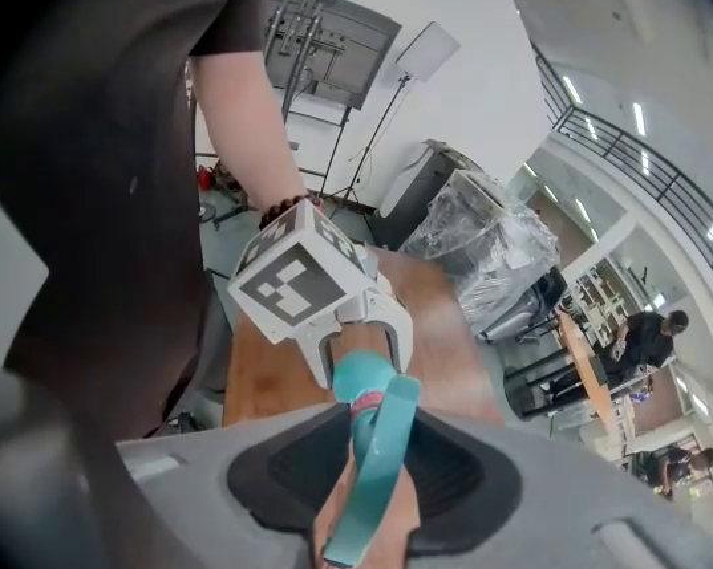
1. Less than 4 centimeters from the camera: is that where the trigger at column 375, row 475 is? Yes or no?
no
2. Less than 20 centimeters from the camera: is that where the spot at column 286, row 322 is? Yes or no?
yes
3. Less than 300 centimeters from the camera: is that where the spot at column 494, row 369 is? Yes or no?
yes
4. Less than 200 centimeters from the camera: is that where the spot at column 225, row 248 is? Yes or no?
yes
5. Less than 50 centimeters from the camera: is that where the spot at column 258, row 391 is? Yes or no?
yes
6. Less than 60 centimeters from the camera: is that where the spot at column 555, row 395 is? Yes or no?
no
